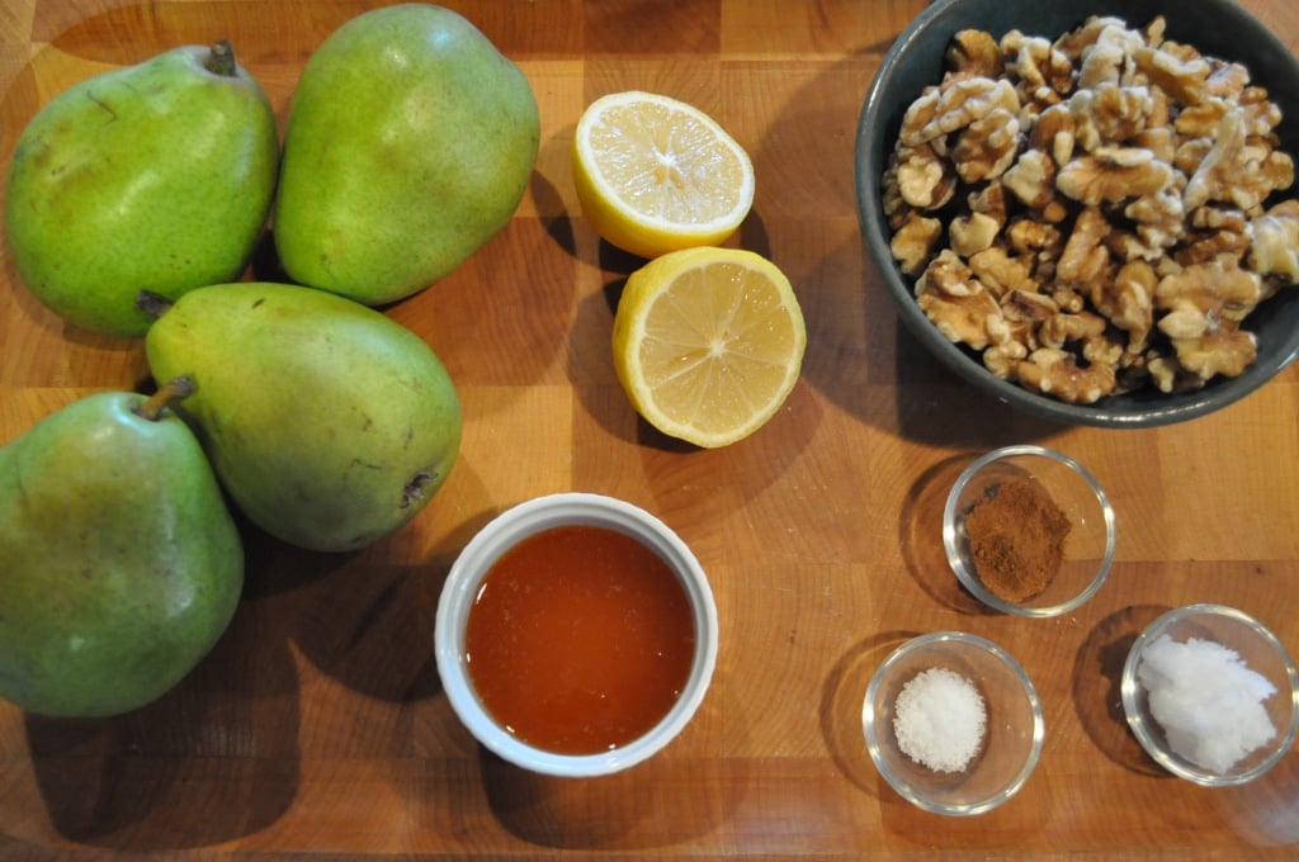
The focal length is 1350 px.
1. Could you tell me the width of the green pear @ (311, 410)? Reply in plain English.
The green pear @ (311, 410): about 7.0cm.
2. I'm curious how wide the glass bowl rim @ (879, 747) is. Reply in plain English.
Roughly 6.1cm.
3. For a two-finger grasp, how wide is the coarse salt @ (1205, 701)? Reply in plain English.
Probably around 4.7cm.
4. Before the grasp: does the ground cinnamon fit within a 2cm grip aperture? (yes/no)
no
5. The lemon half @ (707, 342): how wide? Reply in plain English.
6.1cm wide.
